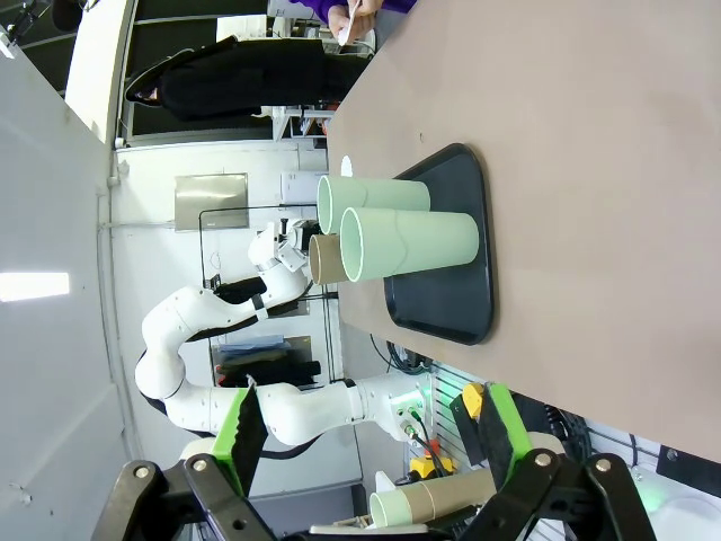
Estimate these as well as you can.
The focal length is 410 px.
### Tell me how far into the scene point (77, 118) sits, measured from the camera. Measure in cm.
265.7 cm

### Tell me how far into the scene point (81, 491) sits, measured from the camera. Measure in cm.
242.2 cm

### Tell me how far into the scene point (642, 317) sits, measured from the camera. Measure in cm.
27.7 cm

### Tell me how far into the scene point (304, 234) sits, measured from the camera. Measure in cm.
87.8 cm

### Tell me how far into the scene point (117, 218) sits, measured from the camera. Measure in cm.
375.3 cm

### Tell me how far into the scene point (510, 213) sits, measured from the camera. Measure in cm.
43.5 cm

